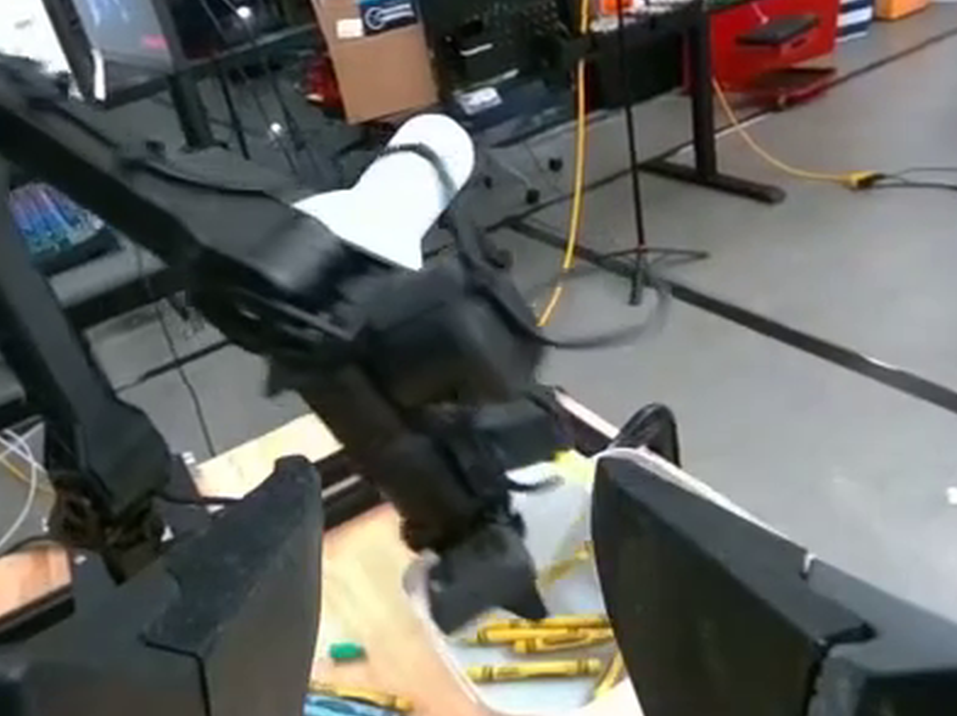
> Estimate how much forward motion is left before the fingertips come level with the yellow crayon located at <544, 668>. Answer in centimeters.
Roughly 30.2 centimeters
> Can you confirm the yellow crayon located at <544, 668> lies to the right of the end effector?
Yep
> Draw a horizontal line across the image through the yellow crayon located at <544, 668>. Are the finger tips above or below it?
Above
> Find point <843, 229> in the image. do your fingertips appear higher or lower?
Lower
